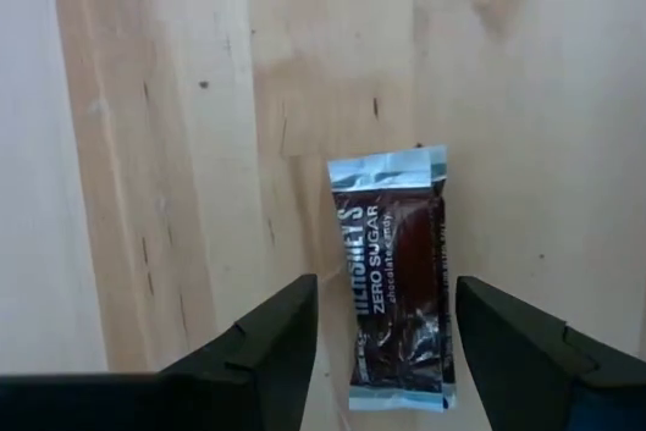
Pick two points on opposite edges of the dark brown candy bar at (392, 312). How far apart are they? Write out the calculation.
Real size: about 7.2 cm
Opposite edges: (386, 152), (396, 408)
Apparent size = sqrt((396 - 386)^2 + (408 - 152)^2) = 256 px
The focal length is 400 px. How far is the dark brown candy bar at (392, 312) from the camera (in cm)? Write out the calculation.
Distance = focal length * real size / apparent size = 400 * 7.2 / 256 = 11.2 cm
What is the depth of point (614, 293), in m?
0.13
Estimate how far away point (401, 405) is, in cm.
11.3
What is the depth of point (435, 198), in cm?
10.2
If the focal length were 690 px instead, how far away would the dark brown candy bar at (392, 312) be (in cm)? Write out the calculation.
Distance = focal length * real size / apparent size = 690 * 7.2 / 256 = 19.4 cm
